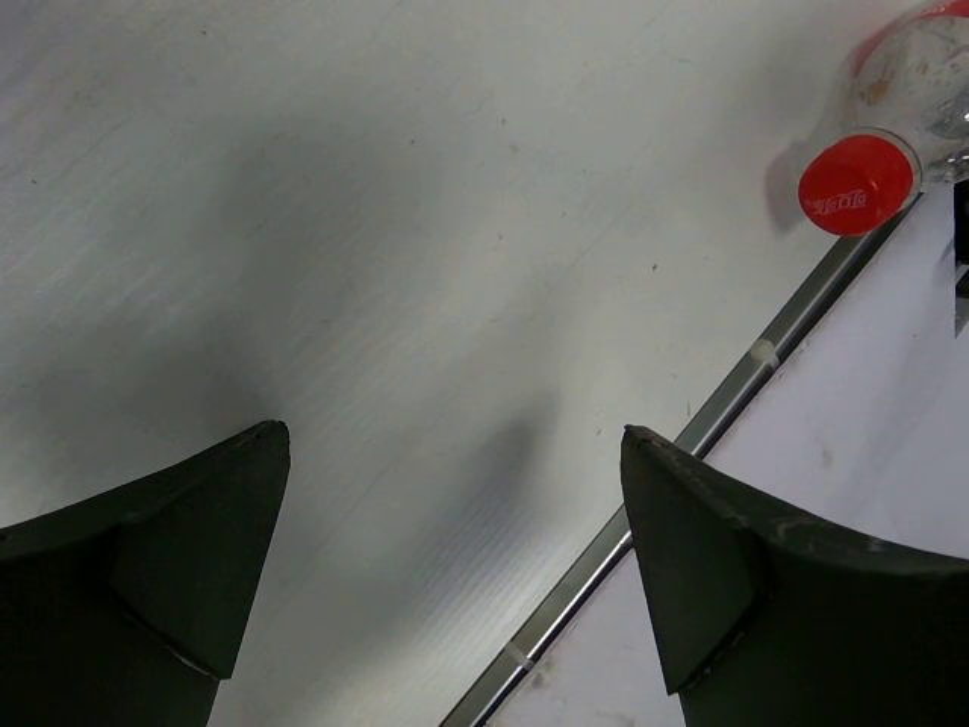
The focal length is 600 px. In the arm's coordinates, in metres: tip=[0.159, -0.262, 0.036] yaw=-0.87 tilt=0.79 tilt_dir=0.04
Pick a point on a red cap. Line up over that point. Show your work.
Red cap: pixel (859, 180)
Going straight down, the gripper lands at: (411, 407)
Offset right in the image ≈ 0.139 m
Offset up in the image ≈ 0.062 m
Image right, in the arm's axes = (cos(yaw), sin(yaw)) = (cos(-0.87), sin(-0.87)) = (0.645, -0.764)
Image up, in the arm's axes = (-sin(yaw), cos(yaw)) = (0.764, 0.645)
Move = offset right × image right + offset up × image up = 0.139 × (0.645, -0.764) + 0.062 × (0.764, 0.645) = (0.137, -0.066) m
Target = tip + move = (0.159, -0.262) + (0.137, -0.066) = (0.296, -0.328) m
Distance to move = √(0.137² + (-0.066)²) = 0.152 m
Lined up already (within 0.02 m)? 0.152 ≥ 0.02, so no
